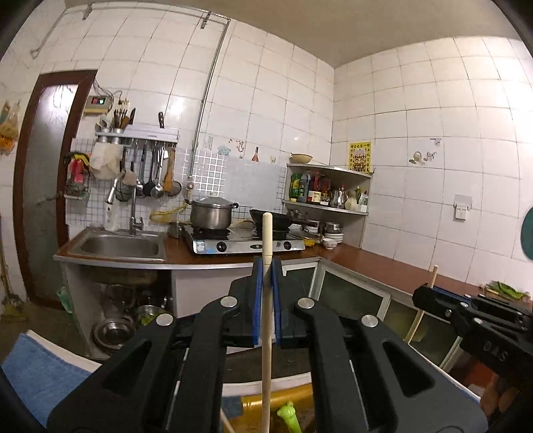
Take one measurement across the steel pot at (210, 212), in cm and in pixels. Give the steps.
Actual size: about 18.3 cm
Opposite edges: (211, 196), (211, 229)
Apparent size = 229 - 196 = 33 px
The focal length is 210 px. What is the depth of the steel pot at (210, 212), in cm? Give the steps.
Distance from the camera = focal length * actual size / apparent size = 210 * 18.3 / 33 = 116.5 cm
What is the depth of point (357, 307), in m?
1.029
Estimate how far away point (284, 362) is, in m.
1.105
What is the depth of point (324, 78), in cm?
188.6
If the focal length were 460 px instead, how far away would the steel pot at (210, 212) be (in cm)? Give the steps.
Distance from the camera = focal length * actual size / apparent size = 460 * 18.3 / 33 = 255.1 cm
